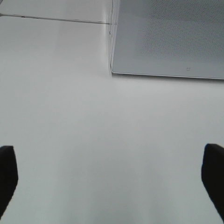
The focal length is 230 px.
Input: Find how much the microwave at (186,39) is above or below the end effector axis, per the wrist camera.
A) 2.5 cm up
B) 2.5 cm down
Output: A
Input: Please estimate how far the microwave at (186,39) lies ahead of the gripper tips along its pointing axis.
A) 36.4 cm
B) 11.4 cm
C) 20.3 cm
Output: A
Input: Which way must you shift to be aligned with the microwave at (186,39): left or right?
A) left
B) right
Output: B
